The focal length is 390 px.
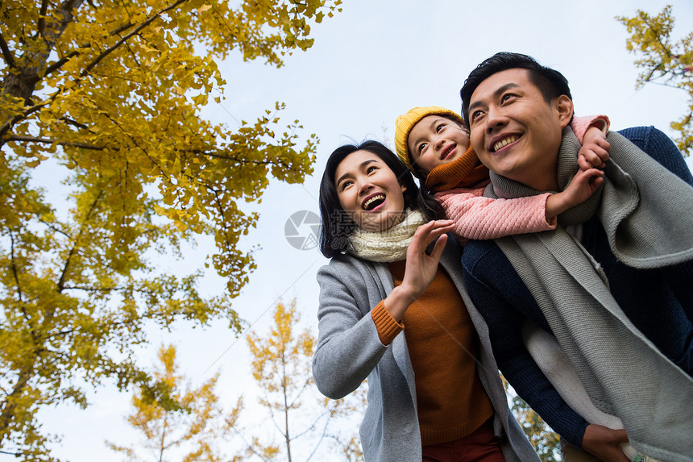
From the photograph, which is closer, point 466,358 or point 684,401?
point 684,401

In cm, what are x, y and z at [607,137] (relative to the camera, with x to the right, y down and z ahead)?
(86, -31, 129)

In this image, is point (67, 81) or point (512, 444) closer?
point (512, 444)

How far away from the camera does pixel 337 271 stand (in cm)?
167

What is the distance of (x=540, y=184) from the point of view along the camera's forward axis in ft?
4.49

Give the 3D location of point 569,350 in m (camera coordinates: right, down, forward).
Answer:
(0.73, 0.39, 1.28)

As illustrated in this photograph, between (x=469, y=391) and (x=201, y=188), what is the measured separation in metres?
1.76

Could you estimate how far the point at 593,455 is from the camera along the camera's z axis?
1.34m

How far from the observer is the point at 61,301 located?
447cm

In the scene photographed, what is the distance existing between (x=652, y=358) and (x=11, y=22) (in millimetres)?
3901

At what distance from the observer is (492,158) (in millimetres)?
1382

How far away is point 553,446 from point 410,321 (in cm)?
849

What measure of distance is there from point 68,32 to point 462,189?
284cm

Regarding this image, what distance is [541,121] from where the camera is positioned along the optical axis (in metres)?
1.30

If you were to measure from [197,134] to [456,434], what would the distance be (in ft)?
7.29

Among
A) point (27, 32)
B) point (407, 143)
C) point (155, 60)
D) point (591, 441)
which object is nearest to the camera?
point (591, 441)

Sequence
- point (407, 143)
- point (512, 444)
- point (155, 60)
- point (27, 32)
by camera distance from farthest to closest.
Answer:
point (27, 32)
point (155, 60)
point (407, 143)
point (512, 444)

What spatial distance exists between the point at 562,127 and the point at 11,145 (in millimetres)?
3146

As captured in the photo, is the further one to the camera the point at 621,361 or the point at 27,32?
the point at 27,32

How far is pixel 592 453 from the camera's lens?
1295 mm

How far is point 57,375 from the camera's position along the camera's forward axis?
404 cm

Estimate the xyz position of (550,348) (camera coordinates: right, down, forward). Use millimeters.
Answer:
(732, 421, 1407)

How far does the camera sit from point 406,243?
1614 mm
